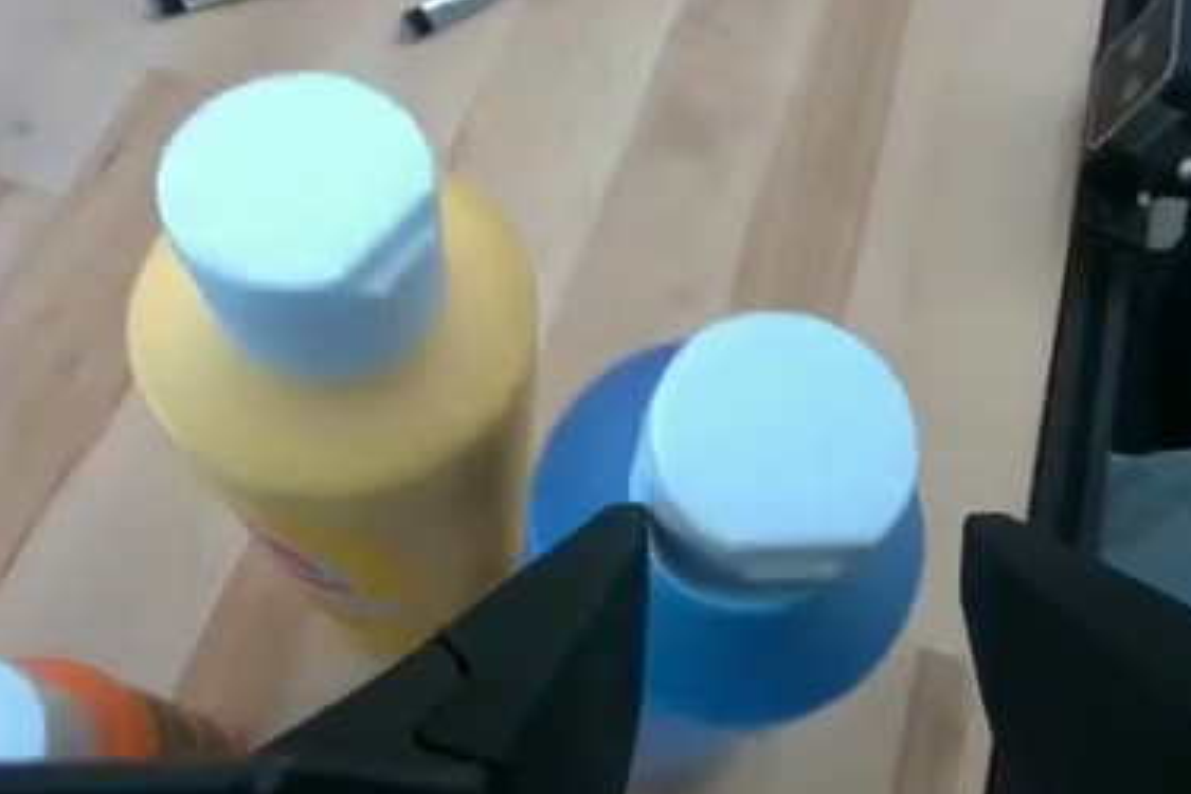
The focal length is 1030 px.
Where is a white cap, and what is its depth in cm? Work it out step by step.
Pixel: (300, 169)
Opposite edges: (285, 74), (313, 377)
Span in pixels = √((313 − 285)² + (377 − 74)²) = 304 px
Actual span ≈ 3.4 cm
Depth = focal length × actual span ÷ span in pixels = 1030 × 3.4 ÷ 304 = 11.5 cm
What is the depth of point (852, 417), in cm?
10.7
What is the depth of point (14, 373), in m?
0.27
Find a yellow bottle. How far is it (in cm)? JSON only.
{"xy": [335, 287], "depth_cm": 10.5}
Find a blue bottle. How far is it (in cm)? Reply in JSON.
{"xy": [744, 427], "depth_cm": 10.6}
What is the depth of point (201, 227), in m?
0.10
